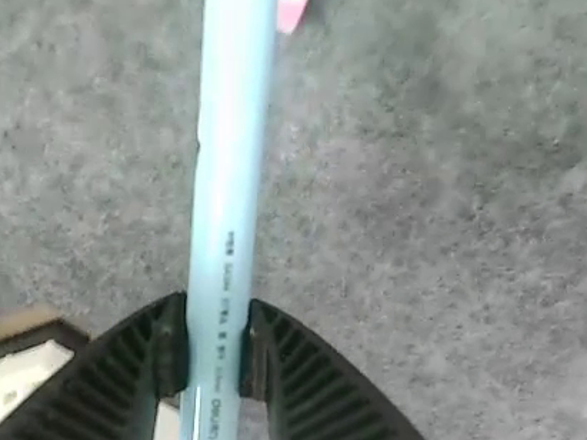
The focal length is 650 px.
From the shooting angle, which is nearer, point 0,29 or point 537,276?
point 0,29

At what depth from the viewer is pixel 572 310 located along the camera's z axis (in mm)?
231

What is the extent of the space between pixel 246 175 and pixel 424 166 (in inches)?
4.03

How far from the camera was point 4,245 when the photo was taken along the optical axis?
202 mm

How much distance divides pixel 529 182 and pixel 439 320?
55 millimetres

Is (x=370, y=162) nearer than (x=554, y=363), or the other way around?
(x=370, y=162)

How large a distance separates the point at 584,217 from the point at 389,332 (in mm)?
73

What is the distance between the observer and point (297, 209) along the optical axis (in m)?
0.207

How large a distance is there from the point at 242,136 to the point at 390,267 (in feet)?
0.382

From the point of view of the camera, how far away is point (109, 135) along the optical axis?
19.2 centimetres

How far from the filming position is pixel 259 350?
121 mm

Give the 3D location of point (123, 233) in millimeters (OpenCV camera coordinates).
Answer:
(-55, 4, 205)

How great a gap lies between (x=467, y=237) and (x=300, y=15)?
9.3 centimetres

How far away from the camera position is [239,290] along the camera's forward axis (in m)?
0.124

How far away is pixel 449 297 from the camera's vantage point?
0.224 m

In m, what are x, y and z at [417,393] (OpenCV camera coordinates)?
(0.044, 0.062, 0.238)

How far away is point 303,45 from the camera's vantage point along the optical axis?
188 millimetres

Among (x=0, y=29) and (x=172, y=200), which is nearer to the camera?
(x=0, y=29)

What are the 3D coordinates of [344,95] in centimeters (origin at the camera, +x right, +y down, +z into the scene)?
(1.5, -3.7, 19.4)

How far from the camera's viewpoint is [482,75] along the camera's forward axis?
0.645ft

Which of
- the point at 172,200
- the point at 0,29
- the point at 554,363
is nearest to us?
the point at 0,29

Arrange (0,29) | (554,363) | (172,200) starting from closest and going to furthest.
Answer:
(0,29)
(172,200)
(554,363)

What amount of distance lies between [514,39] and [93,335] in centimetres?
16.3
